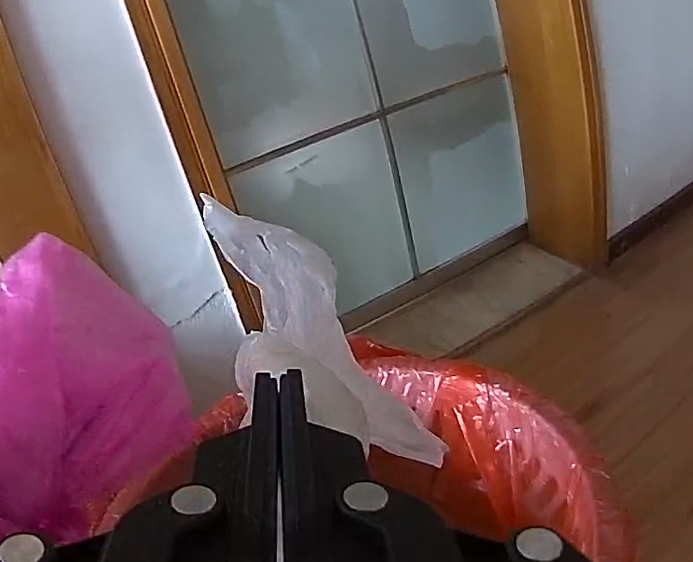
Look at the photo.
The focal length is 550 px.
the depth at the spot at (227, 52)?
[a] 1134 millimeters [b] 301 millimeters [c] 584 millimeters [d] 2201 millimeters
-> a
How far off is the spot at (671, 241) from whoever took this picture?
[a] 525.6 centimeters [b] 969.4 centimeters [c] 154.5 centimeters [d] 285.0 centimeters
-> c
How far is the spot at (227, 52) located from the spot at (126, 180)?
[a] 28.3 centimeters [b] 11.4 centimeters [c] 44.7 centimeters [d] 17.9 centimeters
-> c
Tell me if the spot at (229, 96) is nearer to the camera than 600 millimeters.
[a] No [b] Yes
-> a
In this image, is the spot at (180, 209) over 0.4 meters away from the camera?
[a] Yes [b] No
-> a
